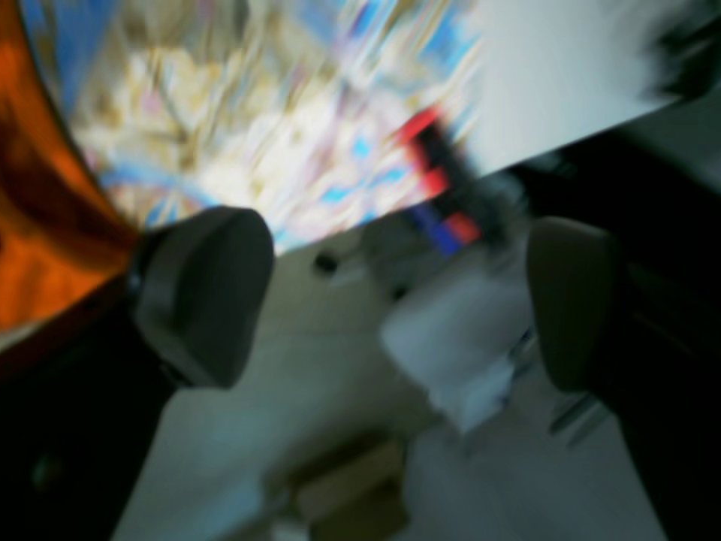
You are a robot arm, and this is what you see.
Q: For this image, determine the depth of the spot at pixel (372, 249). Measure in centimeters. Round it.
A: The depth is 128 cm.
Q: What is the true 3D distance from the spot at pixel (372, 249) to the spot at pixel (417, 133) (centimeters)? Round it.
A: It comes to 105 cm.
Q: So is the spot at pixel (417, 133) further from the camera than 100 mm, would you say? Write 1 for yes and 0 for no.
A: 1
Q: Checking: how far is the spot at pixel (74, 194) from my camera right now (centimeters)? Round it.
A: About 17 cm.
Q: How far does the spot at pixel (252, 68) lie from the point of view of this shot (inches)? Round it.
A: I'd say 7 in.
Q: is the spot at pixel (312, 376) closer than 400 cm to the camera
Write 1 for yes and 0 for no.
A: 1
